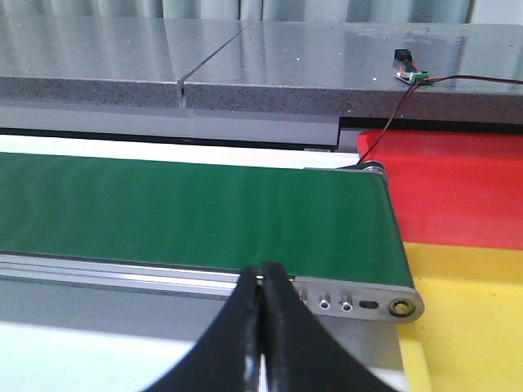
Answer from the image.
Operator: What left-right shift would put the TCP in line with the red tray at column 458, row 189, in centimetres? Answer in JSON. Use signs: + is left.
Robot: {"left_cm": -23.1}
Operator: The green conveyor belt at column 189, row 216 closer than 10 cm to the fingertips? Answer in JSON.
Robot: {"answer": false}
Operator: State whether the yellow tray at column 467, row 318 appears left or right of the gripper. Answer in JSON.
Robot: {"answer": "right"}
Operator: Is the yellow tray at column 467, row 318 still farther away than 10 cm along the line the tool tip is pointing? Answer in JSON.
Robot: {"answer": true}
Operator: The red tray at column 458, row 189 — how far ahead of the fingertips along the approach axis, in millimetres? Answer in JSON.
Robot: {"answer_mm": 353}
